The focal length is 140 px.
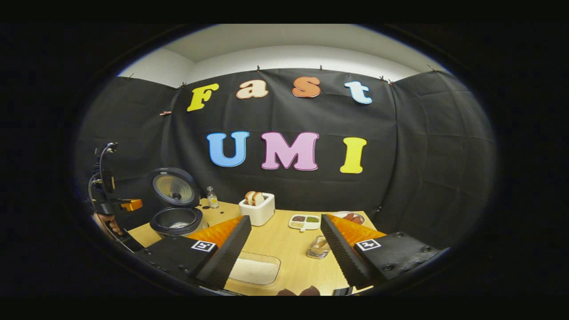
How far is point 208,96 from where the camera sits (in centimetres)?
73.1

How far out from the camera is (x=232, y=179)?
89.6 centimetres

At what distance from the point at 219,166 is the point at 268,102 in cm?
59.2

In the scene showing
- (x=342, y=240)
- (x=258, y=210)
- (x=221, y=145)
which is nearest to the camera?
(x=342, y=240)

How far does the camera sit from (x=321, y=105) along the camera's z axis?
69.9cm

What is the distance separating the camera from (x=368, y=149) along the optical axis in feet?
2.384

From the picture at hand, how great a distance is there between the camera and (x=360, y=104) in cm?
65.3

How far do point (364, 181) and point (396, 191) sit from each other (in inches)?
11.53

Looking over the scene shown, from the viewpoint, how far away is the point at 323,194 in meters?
0.845

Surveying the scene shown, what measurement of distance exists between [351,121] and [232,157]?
815mm

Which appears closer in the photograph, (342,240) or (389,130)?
(342,240)

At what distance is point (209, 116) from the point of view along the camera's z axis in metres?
0.787

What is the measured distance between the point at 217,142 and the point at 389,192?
130.6 cm

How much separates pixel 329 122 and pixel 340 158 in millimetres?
258

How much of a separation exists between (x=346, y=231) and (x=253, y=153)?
79.6 centimetres

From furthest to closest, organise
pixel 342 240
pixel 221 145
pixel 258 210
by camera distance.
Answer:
pixel 221 145 > pixel 258 210 > pixel 342 240

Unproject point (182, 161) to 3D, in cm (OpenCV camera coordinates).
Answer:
(-81.5, -8.7, 82.8)

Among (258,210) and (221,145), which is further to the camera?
(221,145)

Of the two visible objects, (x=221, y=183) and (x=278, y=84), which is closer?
(x=278, y=84)

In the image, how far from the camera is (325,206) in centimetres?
86.3

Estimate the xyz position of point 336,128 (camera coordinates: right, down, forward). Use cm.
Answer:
(31.0, -28.9, 72.5)

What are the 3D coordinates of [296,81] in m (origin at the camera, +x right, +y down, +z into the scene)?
(0.073, -0.651, 0.669)

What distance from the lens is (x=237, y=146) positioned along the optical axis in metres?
0.829
